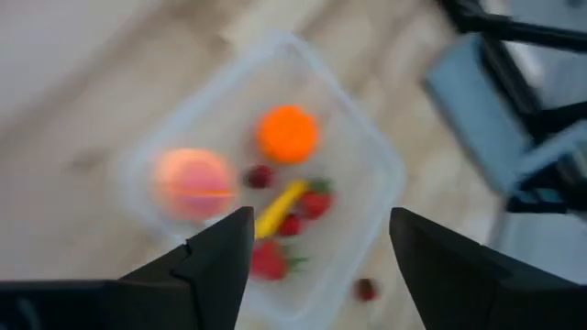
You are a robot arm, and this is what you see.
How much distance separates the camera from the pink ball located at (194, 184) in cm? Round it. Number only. 19
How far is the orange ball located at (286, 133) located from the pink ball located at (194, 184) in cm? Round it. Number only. 9
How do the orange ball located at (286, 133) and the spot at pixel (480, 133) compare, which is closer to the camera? orange ball located at (286, 133)
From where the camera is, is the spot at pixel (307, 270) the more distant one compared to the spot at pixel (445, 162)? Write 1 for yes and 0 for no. 0
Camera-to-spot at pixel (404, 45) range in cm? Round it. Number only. 40
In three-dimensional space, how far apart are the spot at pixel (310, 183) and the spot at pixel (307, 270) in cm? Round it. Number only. 8
